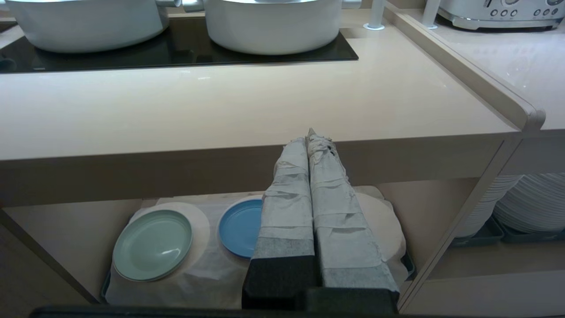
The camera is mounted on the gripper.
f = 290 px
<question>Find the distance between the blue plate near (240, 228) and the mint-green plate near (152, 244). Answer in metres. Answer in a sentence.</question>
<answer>A string stretched from the blue plate near (240, 228) to the mint-green plate near (152, 244) would measure 0.229 metres.</answer>
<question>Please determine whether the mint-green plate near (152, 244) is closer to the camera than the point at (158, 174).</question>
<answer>nope</answer>
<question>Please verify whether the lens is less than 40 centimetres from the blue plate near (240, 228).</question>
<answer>nope</answer>
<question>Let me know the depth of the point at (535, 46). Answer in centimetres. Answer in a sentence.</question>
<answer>Along the camera's viewing axis, the point at (535, 46) is 65.5 centimetres out.</answer>
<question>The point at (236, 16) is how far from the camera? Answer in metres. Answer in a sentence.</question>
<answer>Along the camera's viewing axis, the point at (236, 16) is 0.548 metres out.</answer>
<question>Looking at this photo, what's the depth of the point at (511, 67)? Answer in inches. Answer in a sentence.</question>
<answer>The point at (511, 67) appears at a camera distance of 22.4 inches.</answer>
